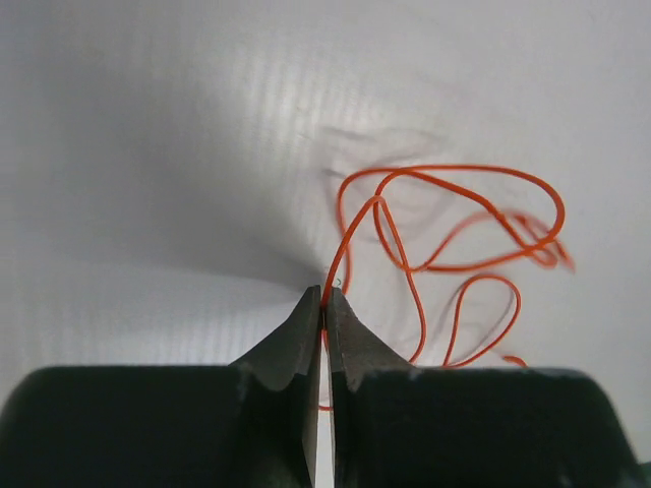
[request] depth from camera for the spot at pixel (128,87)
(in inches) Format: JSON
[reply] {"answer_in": 4.0}
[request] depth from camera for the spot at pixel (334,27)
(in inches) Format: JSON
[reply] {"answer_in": 4.3}
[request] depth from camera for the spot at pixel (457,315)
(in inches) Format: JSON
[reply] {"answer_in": 7.0}
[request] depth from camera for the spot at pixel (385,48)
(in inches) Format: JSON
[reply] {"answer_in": 4.6}
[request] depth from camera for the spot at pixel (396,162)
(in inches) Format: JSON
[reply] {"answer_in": 5.3}
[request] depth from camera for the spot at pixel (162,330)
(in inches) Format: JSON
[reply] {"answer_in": 5.4}
